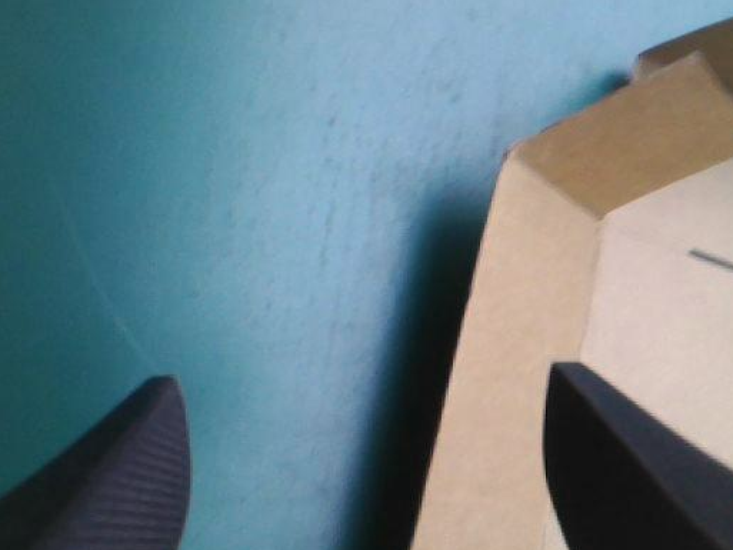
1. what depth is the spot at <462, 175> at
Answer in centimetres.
Looks like 37.8 cm.
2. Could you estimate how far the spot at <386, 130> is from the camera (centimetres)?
It's about 36.7 cm away.
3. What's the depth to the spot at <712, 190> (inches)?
Roughly 16.8 in.
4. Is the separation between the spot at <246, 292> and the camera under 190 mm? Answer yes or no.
no
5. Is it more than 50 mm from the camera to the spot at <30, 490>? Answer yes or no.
yes
